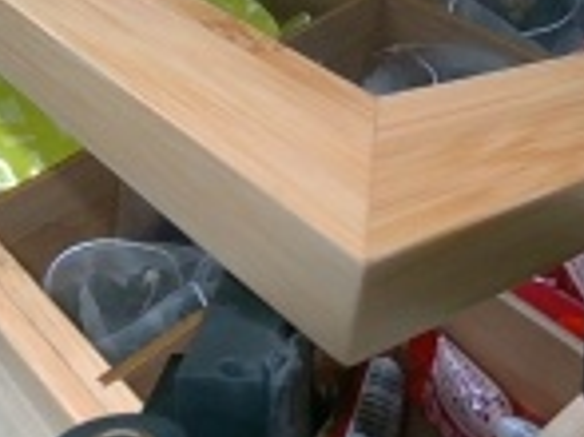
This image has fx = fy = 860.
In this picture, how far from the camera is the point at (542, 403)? 18.1 centimeters
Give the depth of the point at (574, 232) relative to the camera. 9.2 centimeters
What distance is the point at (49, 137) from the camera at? 25.8 centimeters
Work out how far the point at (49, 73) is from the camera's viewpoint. 10.6 centimeters
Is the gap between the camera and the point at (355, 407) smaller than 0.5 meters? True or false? true
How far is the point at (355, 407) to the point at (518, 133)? 13.0 centimeters
